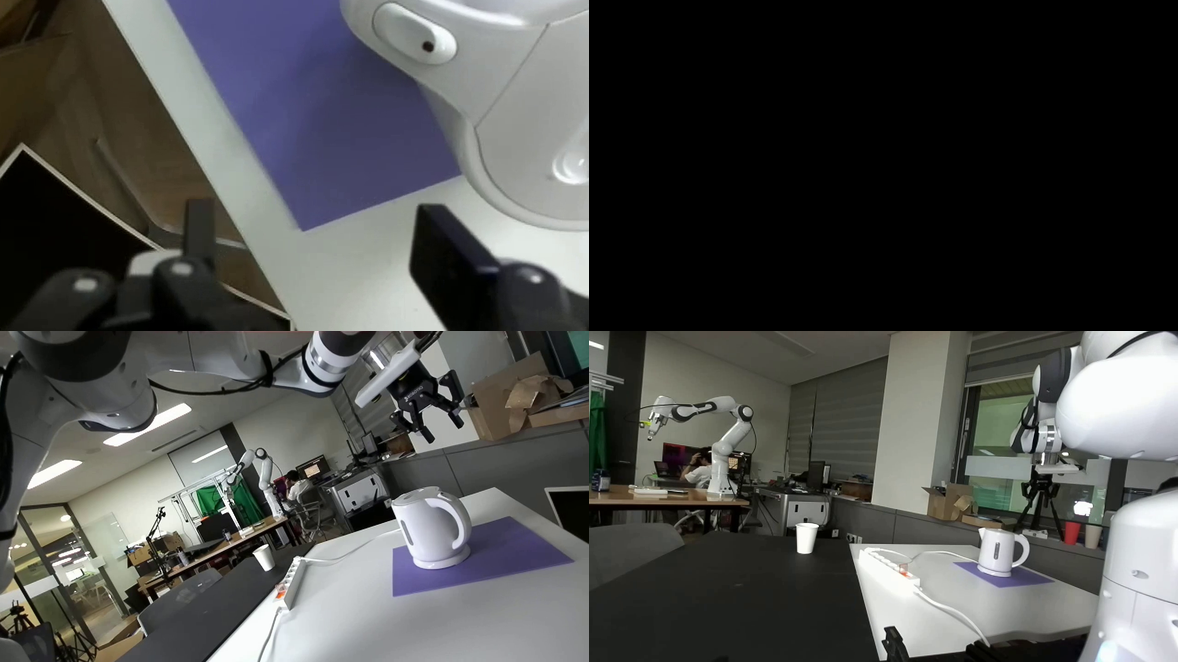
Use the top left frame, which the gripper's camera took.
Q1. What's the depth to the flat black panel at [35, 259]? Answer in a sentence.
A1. The depth is 1115 millimetres.

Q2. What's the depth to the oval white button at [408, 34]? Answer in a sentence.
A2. The depth is 266 millimetres.

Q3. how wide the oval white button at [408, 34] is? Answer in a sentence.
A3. I'd estimate 17 millimetres.

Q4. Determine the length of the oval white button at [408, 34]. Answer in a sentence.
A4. I'd put the oval white button at [408, 34] at 39 millimetres.

